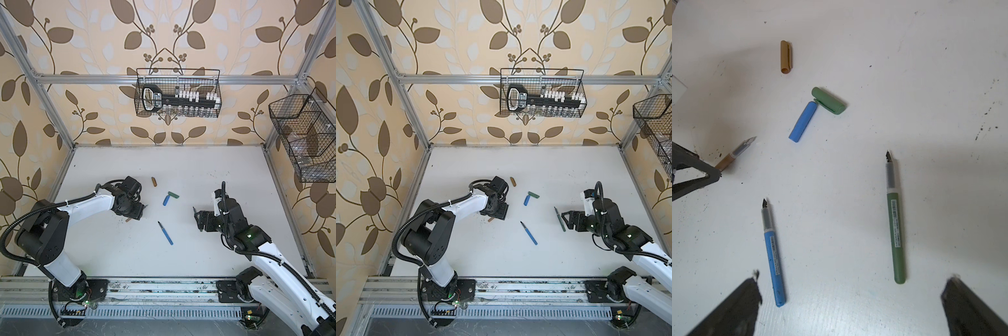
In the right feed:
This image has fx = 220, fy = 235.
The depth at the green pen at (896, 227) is 21.3 centimetres.
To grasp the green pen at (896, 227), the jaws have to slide right.
